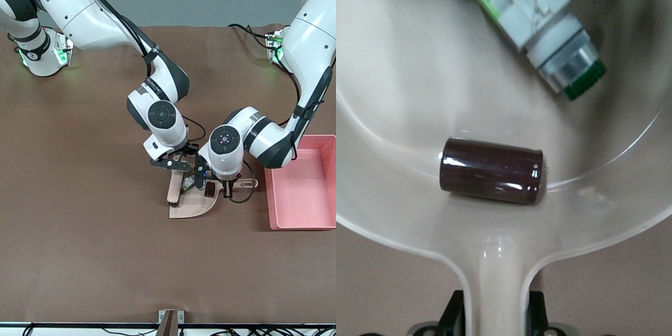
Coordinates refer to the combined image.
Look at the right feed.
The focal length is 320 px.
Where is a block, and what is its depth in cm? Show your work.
Position in the image: (491, 170)
Edge pixels: (440, 164), (541, 179)
Size in the image = √((541 - 440)² + (179 - 164)²) = 102 px
Physical size ≈ 5.2 cm
Distance from the camera = focal length × physical size / size in the image = 320 × 5.2 / 102 = 16.3 cm
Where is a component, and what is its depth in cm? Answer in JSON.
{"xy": [551, 41], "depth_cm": 15.5}
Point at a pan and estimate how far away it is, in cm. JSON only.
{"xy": [375, 98], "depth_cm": 17.1}
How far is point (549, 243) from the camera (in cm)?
14.5
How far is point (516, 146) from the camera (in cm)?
17.0
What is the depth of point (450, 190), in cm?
16.8
